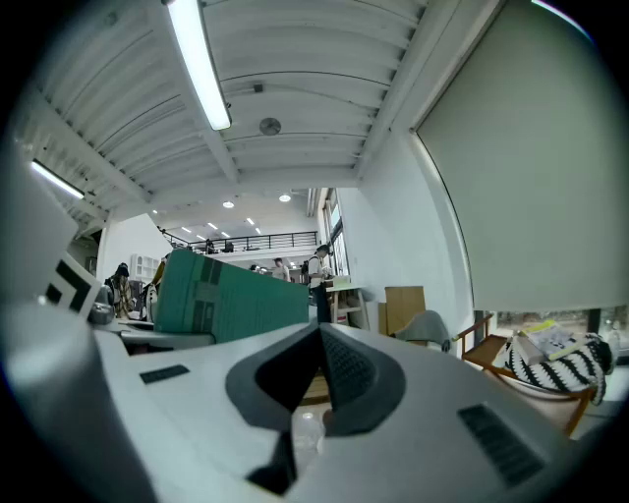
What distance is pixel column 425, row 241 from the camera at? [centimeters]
110.5 cm.
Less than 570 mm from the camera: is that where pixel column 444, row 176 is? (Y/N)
N.
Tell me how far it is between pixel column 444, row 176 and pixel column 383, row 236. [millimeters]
943 mm.
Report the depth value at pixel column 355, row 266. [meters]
2.782 m.
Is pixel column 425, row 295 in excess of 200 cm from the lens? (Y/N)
N.
